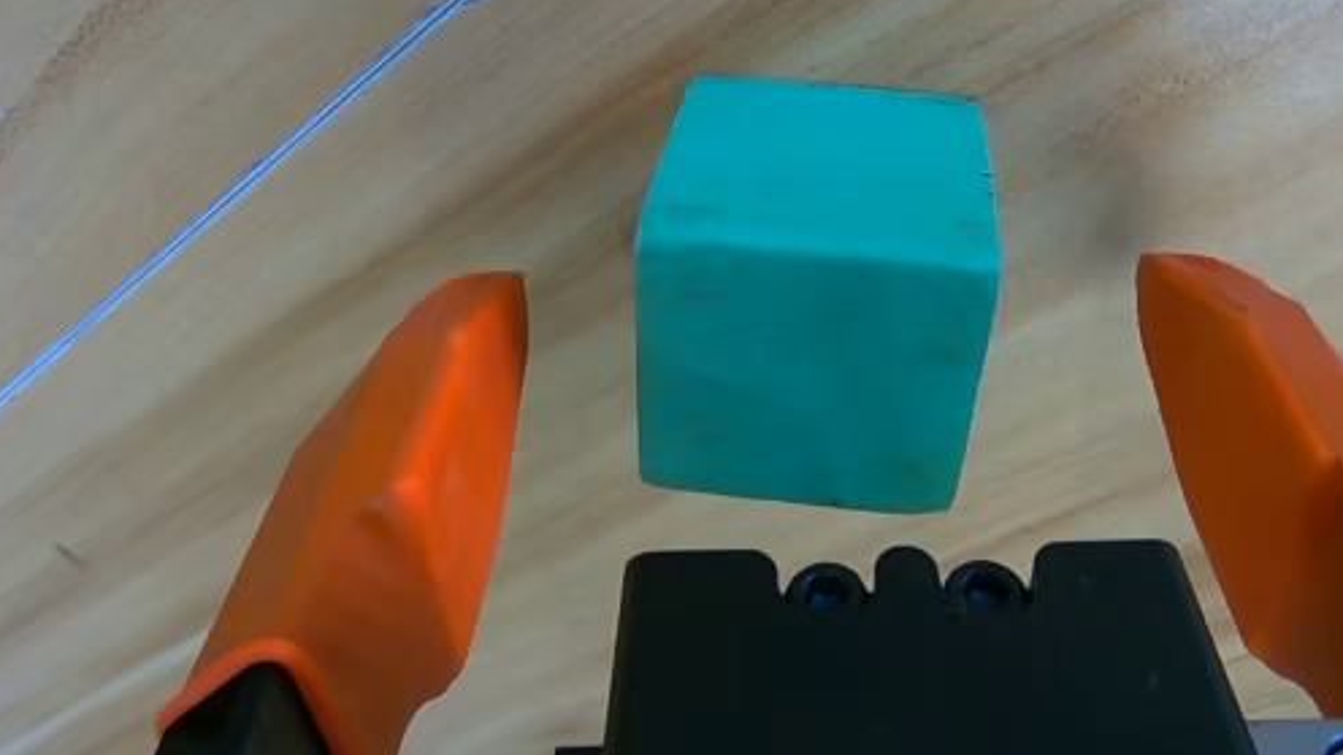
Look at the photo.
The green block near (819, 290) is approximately 4 cm in width.
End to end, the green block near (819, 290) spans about 6 cm.
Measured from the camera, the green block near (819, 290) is 12 cm away.
